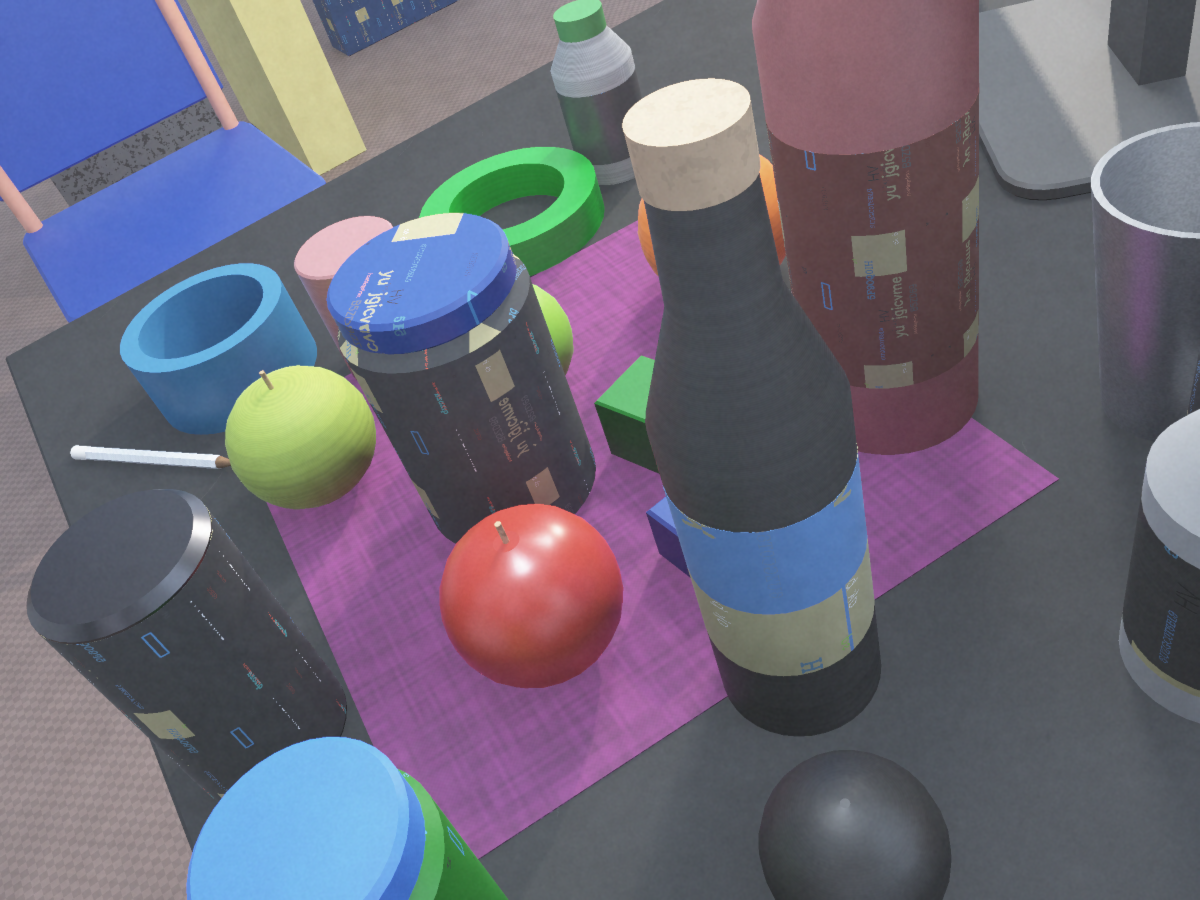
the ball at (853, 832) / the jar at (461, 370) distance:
0.21m
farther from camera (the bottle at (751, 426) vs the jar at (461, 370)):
The jar
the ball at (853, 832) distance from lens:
0.29m
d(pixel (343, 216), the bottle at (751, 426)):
0.54m
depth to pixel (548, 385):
0.44m
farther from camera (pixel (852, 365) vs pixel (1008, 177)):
Pixel (1008, 177)
